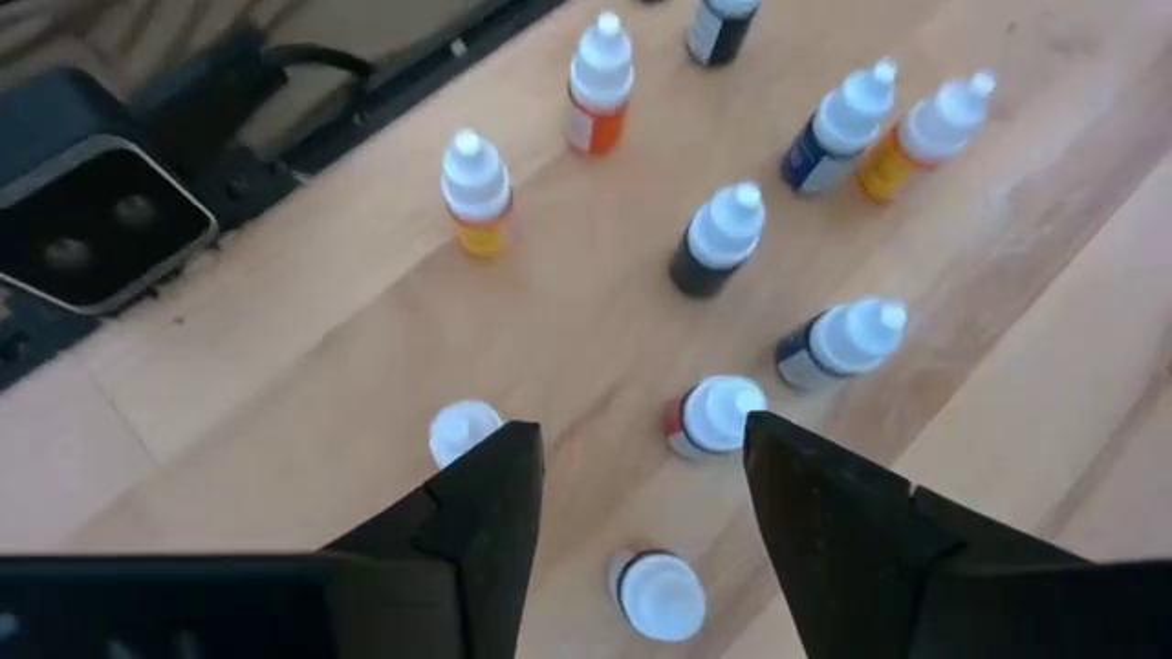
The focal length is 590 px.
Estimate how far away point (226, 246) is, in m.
0.18
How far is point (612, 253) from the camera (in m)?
0.19
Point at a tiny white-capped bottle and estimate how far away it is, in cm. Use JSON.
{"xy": [473, 182], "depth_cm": 14.6}
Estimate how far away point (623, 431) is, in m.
0.17
